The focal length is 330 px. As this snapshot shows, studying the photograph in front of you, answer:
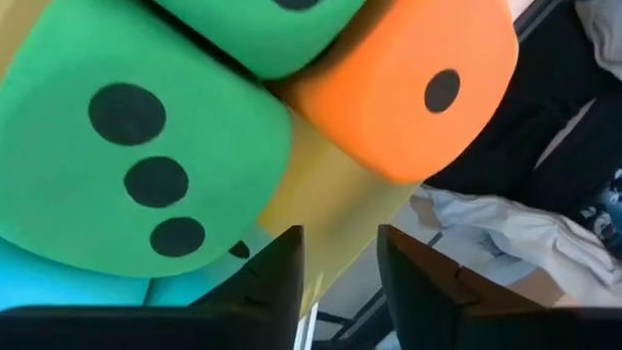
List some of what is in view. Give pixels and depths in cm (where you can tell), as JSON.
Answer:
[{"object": "orange-red die", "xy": [411, 86], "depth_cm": 11.4}, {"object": "yellow-green tray", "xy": [321, 197]}, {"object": "teal die", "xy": [70, 282], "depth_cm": 10.3}, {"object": "green die", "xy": [139, 167], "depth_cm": 9.1}]

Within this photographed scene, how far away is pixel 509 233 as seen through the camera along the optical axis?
52.9 cm

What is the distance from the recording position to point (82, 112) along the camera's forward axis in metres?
0.08

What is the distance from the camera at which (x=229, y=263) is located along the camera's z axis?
0.16 metres

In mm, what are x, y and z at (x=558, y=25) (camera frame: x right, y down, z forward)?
(376, -226, 490)

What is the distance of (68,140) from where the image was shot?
82mm

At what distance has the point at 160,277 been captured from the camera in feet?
0.42

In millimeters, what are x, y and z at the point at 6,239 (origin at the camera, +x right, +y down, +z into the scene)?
(-84, 18, 89)

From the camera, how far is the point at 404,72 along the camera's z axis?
0.11m

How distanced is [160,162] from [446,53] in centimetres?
10.0

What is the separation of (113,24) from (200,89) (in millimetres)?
23

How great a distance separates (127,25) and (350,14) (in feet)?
0.18

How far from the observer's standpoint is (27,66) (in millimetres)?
75

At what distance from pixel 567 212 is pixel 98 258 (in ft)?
2.12

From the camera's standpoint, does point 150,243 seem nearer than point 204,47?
No

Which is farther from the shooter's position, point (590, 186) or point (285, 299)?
point (590, 186)

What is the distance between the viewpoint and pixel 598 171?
49.6 centimetres

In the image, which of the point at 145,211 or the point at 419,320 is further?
the point at 145,211
